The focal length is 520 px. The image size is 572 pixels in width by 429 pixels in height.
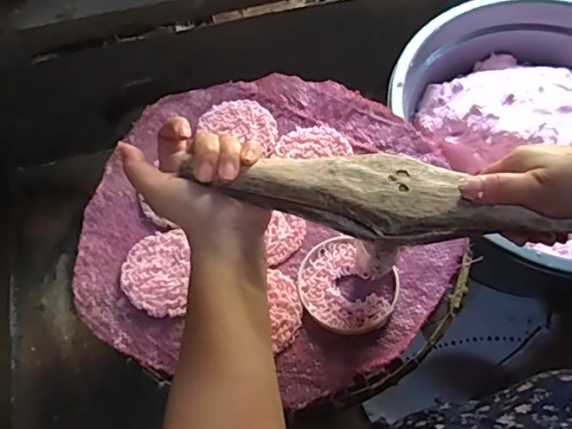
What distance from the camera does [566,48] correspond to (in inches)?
27.99

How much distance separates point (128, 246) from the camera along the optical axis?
491mm

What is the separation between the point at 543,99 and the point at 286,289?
1.544 ft

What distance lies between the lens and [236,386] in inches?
13.35

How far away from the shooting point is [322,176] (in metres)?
0.37

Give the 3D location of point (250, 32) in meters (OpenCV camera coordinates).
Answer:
(-0.053, -0.280, 0.809)

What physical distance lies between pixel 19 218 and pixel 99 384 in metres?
0.27

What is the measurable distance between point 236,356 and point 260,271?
0.07m

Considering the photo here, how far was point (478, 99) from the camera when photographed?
684mm

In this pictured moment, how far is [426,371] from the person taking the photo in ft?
2.03

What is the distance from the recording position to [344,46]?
80.3 cm

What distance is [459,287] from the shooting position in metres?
0.44

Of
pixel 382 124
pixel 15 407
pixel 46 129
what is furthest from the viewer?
pixel 46 129

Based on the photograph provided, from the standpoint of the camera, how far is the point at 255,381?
350mm

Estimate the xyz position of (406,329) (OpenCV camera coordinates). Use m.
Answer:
(0.101, 0.097, 0.433)

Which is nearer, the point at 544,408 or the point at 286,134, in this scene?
the point at 544,408

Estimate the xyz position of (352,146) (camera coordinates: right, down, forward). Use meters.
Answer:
(0.068, -0.069, 0.528)

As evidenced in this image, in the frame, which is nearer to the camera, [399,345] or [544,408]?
[544,408]

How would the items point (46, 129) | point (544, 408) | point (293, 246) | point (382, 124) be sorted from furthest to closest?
point (46, 129) > point (382, 124) > point (293, 246) > point (544, 408)

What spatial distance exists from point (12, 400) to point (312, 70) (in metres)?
0.60

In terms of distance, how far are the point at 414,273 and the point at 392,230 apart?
118 mm

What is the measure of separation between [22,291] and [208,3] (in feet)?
1.53

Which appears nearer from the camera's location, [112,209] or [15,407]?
[112,209]
